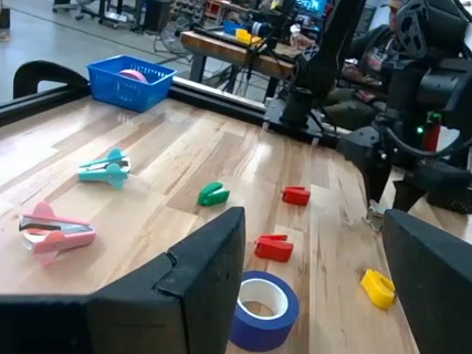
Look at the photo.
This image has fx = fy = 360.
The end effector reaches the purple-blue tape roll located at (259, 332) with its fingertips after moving 31 mm to the left, 155 mm down and 118 mm forward.
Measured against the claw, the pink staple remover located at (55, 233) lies left.
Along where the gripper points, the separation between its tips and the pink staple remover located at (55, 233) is 169 mm.
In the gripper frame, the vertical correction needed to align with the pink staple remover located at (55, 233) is 100 mm down.
